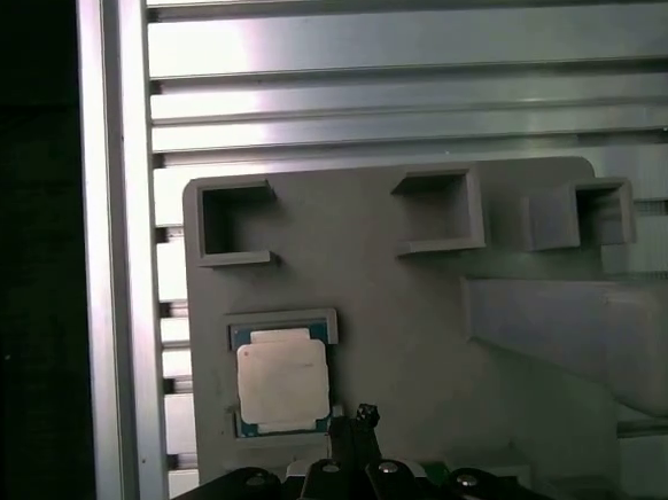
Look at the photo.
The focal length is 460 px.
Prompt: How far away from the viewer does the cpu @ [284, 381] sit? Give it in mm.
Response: 216 mm.

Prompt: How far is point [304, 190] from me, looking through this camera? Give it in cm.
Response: 24 cm.

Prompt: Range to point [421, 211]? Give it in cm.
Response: 24 cm.

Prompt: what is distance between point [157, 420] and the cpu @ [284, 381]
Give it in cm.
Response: 8 cm.

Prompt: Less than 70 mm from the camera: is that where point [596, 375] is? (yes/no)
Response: No.

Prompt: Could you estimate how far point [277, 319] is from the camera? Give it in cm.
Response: 22 cm.

